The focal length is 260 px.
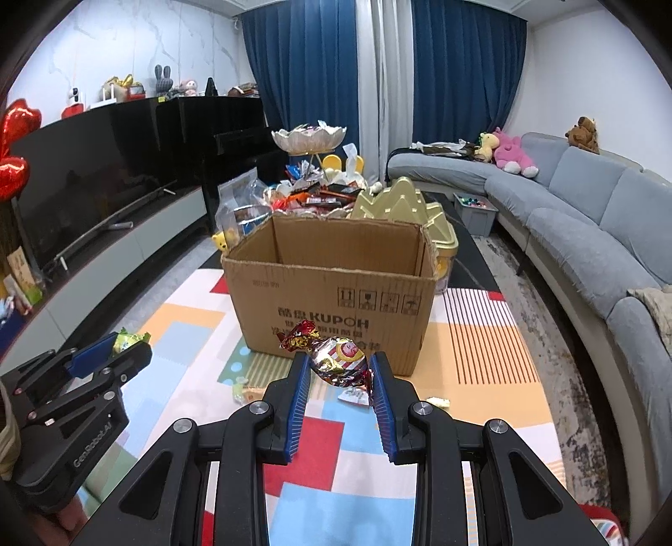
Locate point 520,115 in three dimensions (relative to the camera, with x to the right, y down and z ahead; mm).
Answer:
(1916, -1844, 1771)

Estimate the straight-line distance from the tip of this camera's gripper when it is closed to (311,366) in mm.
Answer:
18

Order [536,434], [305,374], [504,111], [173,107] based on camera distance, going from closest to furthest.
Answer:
[305,374], [536,434], [173,107], [504,111]

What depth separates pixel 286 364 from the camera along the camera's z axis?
1.113 feet

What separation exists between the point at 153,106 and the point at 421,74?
2352mm

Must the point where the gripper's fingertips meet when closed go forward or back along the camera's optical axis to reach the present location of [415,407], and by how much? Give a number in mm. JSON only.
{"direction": "back", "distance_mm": 55}

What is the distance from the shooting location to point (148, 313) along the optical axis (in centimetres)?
104.7

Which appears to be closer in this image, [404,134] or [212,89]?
[212,89]

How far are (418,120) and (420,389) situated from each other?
2.65 m

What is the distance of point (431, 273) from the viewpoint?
0.813ft

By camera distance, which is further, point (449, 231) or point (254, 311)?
point (449, 231)

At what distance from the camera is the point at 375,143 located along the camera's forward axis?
89.25 inches

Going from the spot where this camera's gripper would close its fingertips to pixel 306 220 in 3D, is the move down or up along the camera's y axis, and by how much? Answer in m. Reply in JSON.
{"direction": "up", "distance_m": 0.138}

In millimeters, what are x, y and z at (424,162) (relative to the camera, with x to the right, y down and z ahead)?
(616, -925, 1663)

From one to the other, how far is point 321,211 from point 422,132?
90.87 inches

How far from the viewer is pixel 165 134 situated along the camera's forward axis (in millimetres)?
1293

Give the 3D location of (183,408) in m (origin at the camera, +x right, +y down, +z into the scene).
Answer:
(-0.209, 0.158, 0.272)

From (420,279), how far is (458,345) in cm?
19.0

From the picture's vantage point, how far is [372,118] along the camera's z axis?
2.12 meters

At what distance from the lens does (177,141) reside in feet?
4.44

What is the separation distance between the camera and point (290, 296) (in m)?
0.27

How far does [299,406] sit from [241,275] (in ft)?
0.70

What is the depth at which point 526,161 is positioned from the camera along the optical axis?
155.9cm

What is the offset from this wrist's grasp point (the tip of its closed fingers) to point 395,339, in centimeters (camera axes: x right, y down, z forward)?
(5.9, 1.8, 14.5)

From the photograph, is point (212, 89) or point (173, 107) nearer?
point (173, 107)

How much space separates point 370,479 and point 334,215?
45.0cm

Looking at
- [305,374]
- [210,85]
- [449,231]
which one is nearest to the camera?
[305,374]
